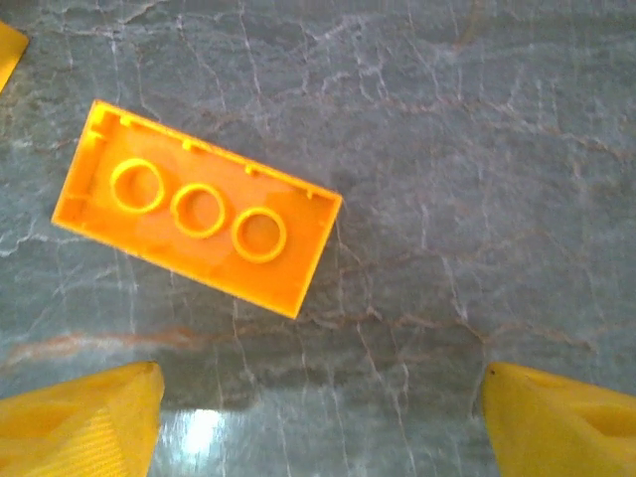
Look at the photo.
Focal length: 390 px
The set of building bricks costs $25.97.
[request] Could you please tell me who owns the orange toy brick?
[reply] Sorry, the photo can't show that.
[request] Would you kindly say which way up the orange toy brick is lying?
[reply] It is lying upside down, with its hollow underside facing the camera.
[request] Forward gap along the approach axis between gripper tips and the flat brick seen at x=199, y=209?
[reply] 0.8 inches ahead.
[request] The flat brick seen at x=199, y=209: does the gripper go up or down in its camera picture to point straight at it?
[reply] Direction: up.
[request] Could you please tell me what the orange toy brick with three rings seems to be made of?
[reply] It seems to be plastic.
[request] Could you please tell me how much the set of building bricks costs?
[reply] The set of building bricks costs $25.97.
